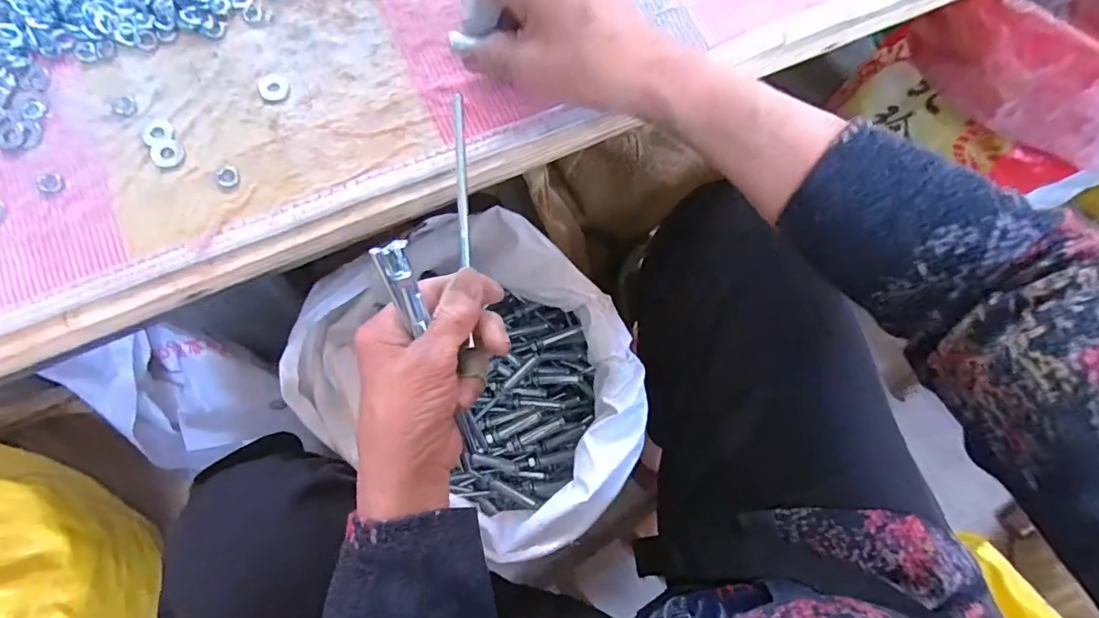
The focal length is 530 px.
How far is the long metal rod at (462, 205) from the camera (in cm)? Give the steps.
Edges: (457, 93), (470, 350)
Real size ~ 14.9 cm
Size in the image = sqrt((470 - 457)**2 + (350 - 93)**2) = 257 px
Distance from the camera = focal length * real size / size in the image = 530 * 14.9 / 257 = 30.7 cm
